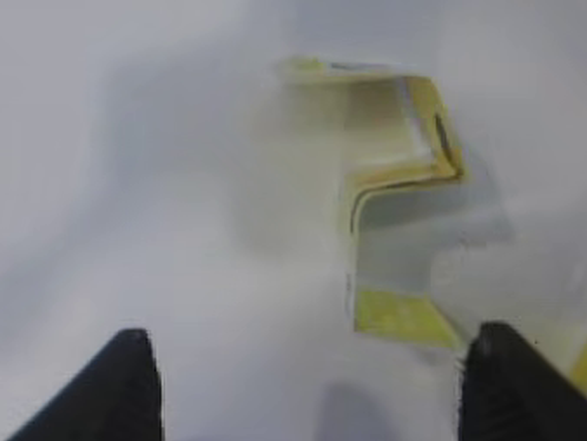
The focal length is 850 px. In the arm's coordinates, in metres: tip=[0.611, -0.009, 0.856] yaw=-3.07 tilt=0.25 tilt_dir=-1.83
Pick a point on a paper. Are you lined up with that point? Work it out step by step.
Paper: pixel (400, 316)
Going straight down, the gripper lands at: (277, 231)
Error right in the picture ≈ 0.028 m
Error up in the picture ≈ -0.019 m
Picture right, in the arm's axes = (cos(yaw), sin(yaw)) = (cos(-3.07), sin(-3.07)) = (-0.997, -0.072)
Picture up, in the arm's axes = (-sin(yaw), cos(yaw)) = (0.072, -0.997)
Move = error right × picture right + error up × picture up = 0.028 × (-0.997, -0.072) + (-0.019) × (0.072, -0.997) = (-0.029, 0.017) m
New position = tip + move = (0.611, -0.009) + (-0.029, 0.017) = (0.582, 0.008) m
Distance to move = √((-0.029)² + 0.017²) = 0.034 m
Lined up (within 0.02 m)? 0.034 ≥ 0.02, so no
